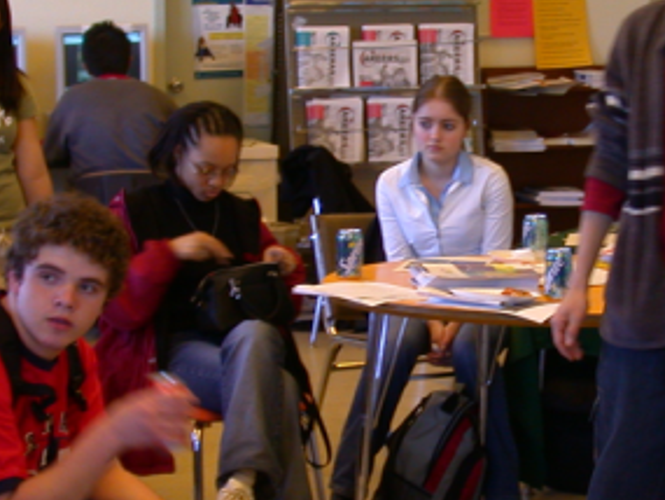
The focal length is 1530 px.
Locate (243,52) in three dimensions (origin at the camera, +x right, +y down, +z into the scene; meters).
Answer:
(-0.47, -1.05, 8.27)

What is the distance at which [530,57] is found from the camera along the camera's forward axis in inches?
330

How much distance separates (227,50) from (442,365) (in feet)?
13.0

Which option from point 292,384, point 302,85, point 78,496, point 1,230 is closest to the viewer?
point 78,496

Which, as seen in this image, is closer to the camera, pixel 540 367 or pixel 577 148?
pixel 540 367

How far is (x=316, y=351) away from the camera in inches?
282

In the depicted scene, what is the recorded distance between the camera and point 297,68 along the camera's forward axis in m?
7.85

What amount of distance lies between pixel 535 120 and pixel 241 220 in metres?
4.36

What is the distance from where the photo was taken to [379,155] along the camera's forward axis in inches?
314

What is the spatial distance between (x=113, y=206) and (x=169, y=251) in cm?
21

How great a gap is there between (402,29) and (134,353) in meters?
4.32

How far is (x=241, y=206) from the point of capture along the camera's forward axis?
4.22 meters

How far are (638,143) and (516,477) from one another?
169 centimetres

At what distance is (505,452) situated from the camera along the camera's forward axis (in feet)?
14.9

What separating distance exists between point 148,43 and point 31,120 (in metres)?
3.28

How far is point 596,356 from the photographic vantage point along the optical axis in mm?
4713

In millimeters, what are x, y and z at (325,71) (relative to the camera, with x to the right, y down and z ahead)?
(-32, -911, 7864)

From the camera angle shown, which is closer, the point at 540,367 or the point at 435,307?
the point at 435,307

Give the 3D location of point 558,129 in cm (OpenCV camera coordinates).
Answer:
(124, -66, 831)

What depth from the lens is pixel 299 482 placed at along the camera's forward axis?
12.8 feet

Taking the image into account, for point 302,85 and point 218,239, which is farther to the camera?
point 302,85

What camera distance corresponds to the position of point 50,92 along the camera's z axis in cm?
796

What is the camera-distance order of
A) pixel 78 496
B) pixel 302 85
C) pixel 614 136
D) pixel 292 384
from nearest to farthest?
pixel 78 496, pixel 614 136, pixel 292 384, pixel 302 85
